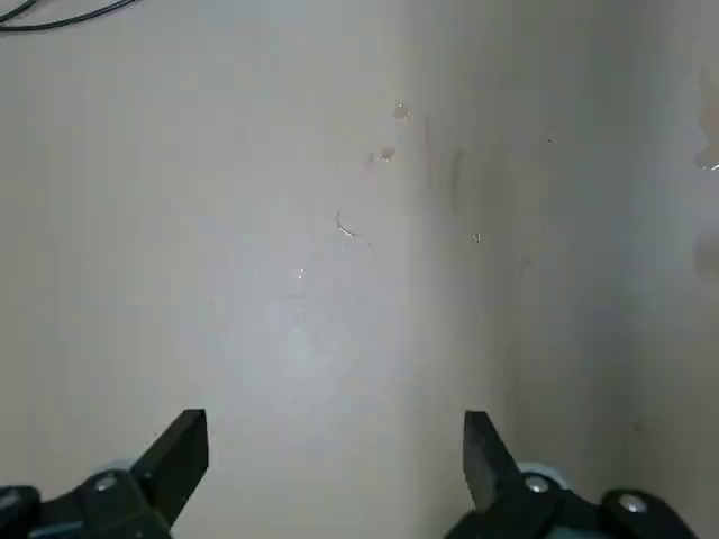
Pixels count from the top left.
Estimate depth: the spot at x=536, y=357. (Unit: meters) About 0.564 m.
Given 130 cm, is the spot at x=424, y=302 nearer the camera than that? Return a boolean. True
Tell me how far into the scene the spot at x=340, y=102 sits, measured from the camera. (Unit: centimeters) About 52.3 cm.
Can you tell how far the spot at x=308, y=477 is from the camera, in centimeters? About 61.6 cm.
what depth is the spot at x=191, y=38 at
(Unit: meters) About 0.521 m.
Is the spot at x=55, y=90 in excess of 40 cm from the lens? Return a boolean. True
